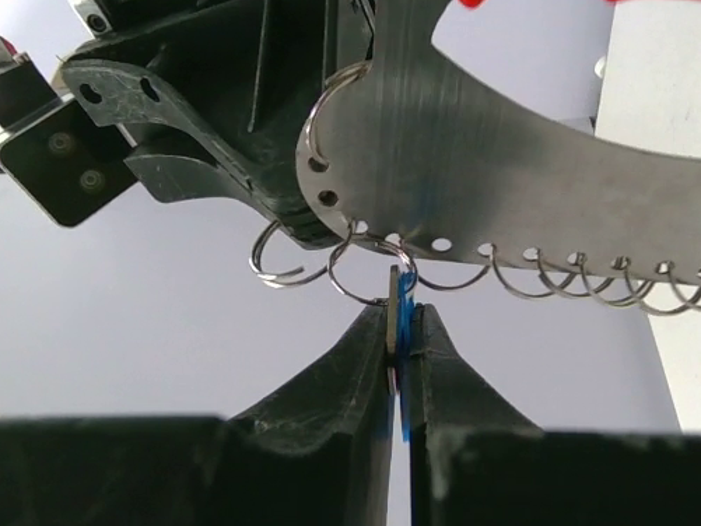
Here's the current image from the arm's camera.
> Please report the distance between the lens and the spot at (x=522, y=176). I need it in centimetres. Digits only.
14.3
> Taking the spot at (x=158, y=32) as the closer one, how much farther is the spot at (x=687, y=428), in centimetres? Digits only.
42.1
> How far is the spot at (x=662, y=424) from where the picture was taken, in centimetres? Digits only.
67.0
